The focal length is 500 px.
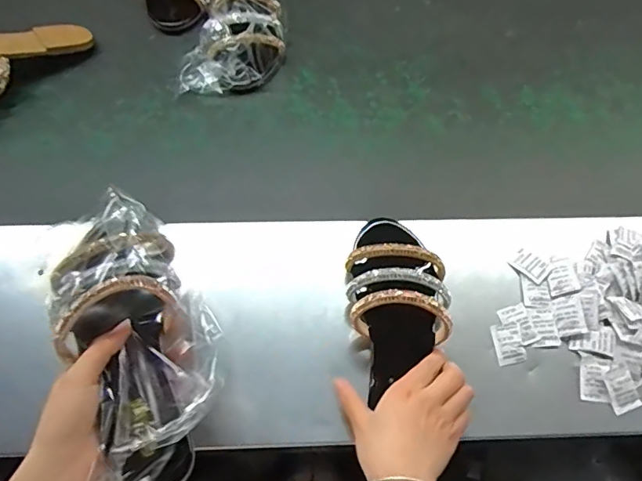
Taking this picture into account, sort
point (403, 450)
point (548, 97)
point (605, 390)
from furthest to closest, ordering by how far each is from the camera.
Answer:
point (548, 97) > point (605, 390) > point (403, 450)

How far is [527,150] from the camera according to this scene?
685mm

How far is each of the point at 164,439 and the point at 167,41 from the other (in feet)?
2.05

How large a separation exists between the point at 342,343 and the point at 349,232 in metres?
0.12

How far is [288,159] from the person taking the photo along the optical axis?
685 mm

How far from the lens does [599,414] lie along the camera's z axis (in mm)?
460

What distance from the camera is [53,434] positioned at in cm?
36.0

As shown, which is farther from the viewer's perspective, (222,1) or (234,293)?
(222,1)

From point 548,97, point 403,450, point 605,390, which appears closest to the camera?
point 403,450

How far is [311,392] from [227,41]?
0.48 metres

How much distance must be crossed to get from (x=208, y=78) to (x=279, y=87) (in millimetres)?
96

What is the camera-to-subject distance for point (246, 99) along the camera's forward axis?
0.70m

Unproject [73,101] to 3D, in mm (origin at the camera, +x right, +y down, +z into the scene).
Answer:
(-344, -193, 725)

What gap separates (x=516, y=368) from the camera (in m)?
0.48

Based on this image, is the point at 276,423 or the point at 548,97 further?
the point at 548,97

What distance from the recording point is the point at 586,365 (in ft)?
1.56

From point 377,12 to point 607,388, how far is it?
617mm

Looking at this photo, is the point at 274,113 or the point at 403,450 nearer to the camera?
the point at 403,450

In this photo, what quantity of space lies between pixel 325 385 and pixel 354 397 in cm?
3.9

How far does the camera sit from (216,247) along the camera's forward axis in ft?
1.81

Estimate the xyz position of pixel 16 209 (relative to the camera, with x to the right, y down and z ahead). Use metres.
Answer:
(-0.447, -0.045, 0.765)

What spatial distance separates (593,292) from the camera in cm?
49.6

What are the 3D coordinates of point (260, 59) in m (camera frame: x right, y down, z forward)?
(-0.080, -0.245, 0.689)
